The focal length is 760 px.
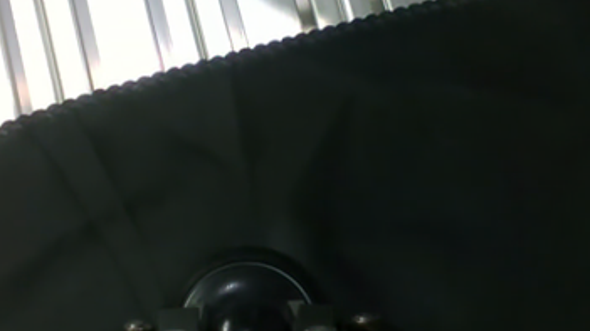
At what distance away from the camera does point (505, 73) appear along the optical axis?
1.319 ft

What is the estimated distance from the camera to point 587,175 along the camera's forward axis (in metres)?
0.399

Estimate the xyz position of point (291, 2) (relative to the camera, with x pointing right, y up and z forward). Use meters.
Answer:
(-0.002, 0.088, 0.404)

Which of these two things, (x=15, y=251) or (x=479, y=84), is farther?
(x=479, y=84)

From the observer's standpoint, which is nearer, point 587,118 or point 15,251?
point 15,251

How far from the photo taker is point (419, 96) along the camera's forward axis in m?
0.398

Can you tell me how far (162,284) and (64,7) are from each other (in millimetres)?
155

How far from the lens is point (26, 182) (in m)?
0.377

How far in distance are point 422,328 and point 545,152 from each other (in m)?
0.110

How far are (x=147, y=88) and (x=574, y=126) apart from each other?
0.222 metres

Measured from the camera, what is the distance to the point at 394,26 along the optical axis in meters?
0.402

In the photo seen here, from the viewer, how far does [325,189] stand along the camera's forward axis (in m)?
0.389

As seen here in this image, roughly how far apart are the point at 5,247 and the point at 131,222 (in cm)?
6.2

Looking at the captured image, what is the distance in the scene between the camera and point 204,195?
383mm

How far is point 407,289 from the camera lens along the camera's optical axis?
38.6cm

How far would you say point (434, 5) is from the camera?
0.405 metres

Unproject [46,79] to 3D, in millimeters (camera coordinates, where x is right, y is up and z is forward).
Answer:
(-130, 45, 390)

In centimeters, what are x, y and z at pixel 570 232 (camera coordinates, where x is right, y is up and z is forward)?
(13.9, -3.3, 39.5)

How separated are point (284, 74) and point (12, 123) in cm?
14.2

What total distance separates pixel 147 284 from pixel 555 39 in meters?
0.247
